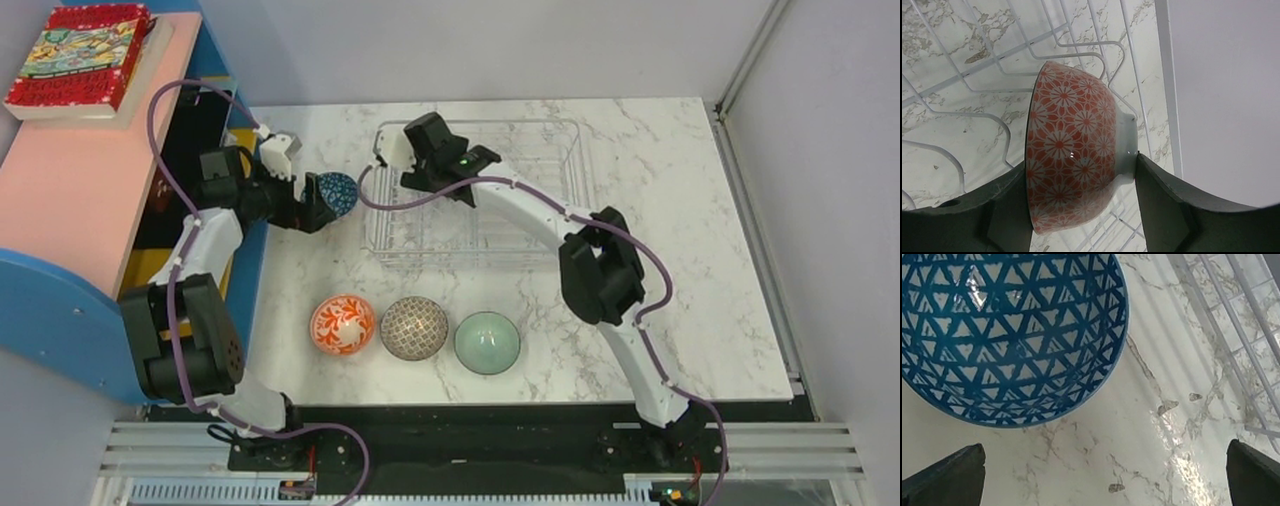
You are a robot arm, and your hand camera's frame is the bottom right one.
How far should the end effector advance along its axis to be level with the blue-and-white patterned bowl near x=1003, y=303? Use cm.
12.1 cm.

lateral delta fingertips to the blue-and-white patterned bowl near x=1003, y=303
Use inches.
2.3 in left.

